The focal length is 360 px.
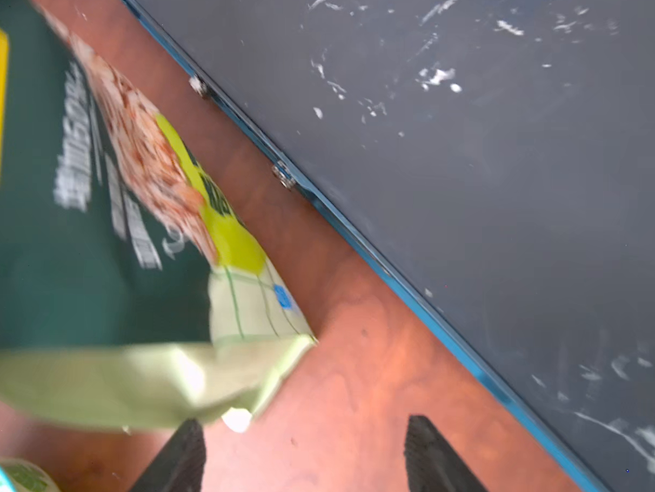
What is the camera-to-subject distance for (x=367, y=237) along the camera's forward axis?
0.563ft

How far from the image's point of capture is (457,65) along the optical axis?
0.182 metres

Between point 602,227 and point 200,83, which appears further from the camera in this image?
point 200,83

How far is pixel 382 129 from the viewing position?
0.182 metres

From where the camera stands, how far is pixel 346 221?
0.176m

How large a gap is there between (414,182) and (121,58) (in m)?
0.258

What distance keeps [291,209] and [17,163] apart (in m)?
0.157

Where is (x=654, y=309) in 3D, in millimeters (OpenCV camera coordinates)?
(124, 22, 145)

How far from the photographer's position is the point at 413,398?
0.195 m

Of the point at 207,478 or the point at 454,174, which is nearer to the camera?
the point at 454,174

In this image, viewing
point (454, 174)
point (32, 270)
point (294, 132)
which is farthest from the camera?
point (294, 132)

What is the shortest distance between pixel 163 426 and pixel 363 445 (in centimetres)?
11.4

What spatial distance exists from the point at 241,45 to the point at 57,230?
0.167 m

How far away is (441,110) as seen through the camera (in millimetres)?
179

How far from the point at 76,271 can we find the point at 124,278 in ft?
0.039

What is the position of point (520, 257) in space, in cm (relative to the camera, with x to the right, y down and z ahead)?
(8.1, 0.4, 15.8)

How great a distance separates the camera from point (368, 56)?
0.193 metres

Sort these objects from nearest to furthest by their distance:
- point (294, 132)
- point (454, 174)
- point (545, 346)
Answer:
point (545, 346) < point (454, 174) < point (294, 132)

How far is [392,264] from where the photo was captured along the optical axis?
6.58 inches

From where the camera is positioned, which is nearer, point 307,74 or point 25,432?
point 307,74

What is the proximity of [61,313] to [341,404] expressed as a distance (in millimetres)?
153

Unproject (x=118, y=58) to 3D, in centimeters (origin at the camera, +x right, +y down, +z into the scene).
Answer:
(-16.9, -14.2, 28.0)

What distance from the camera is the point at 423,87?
183 mm
